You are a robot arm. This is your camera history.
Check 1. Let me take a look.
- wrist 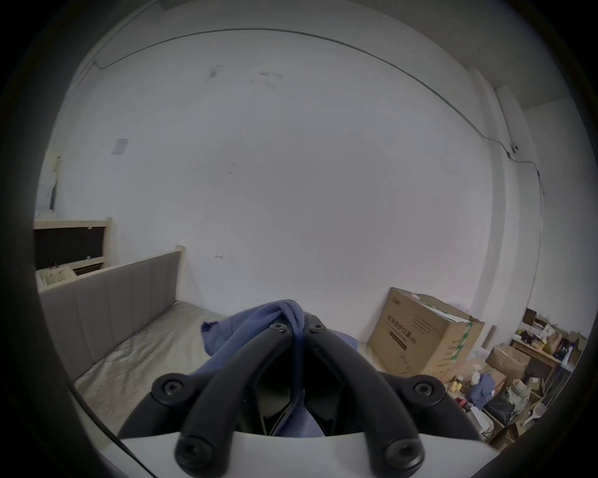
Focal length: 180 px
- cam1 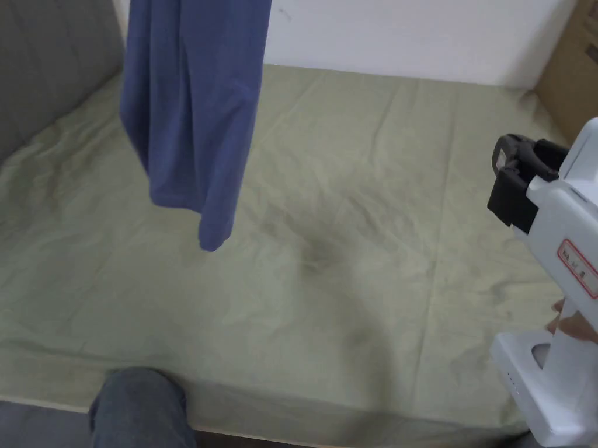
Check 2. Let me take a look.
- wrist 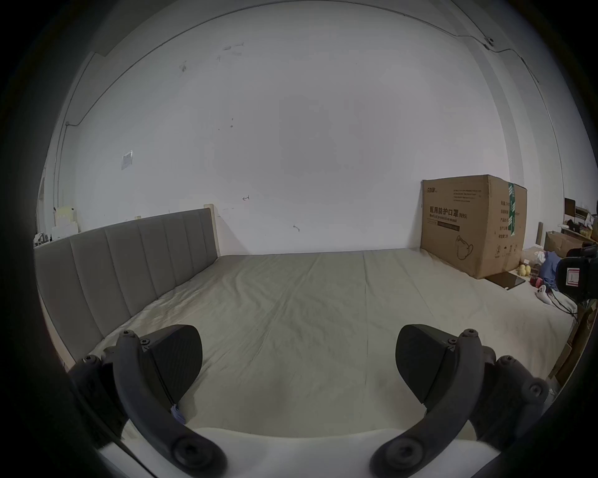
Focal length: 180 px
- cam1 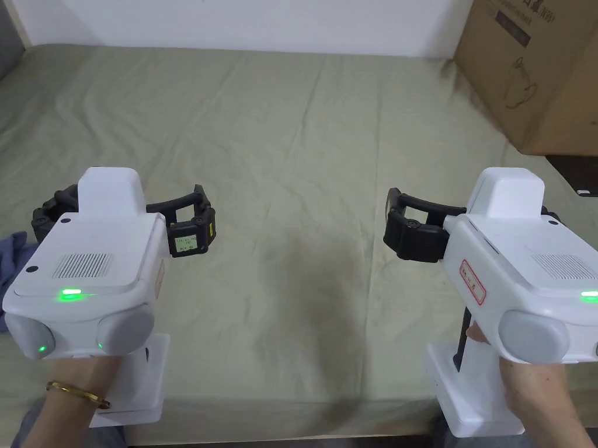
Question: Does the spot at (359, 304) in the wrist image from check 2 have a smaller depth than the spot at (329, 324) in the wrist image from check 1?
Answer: yes

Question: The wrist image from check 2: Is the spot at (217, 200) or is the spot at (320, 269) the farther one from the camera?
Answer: the spot at (217, 200)

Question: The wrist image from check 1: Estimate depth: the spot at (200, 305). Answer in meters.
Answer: 1.069 m

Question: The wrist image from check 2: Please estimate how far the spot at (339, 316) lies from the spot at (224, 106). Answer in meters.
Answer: 1.482 m

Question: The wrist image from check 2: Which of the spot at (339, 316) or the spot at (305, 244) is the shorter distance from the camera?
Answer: the spot at (339, 316)

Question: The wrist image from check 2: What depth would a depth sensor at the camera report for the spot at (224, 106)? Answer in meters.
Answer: 0.992 m

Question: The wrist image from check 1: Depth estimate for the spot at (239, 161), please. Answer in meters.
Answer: 1.031 m

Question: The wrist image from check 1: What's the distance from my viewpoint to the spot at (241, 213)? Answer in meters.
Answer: 1.061 m

